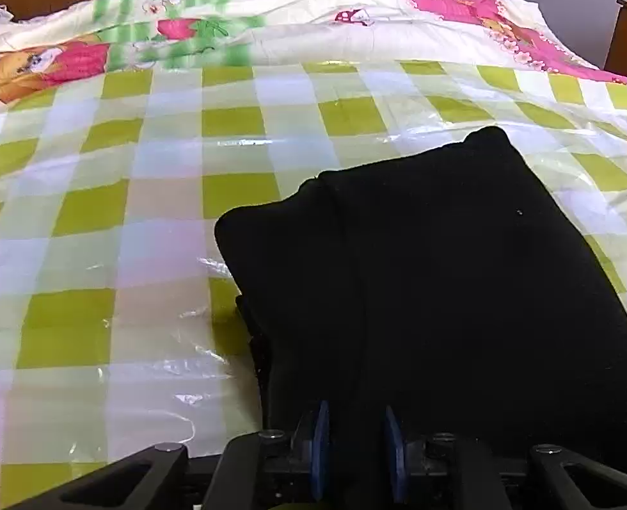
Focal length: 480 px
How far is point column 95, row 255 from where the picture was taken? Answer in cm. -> 28.1
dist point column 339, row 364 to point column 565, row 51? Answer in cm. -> 104.1
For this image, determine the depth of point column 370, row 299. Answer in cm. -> 19.3
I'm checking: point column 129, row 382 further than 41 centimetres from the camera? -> no
